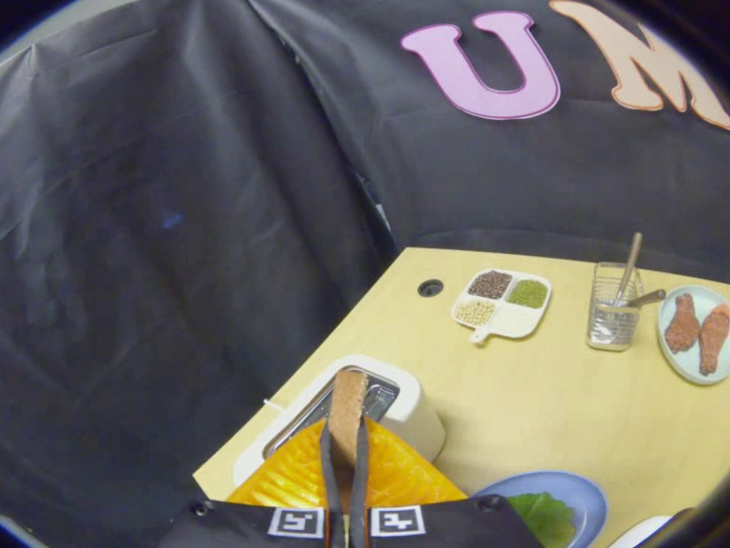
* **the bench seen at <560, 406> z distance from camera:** 32.5 cm
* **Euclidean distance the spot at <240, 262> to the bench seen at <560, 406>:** 70.9 cm
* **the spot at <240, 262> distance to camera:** 69.1 cm
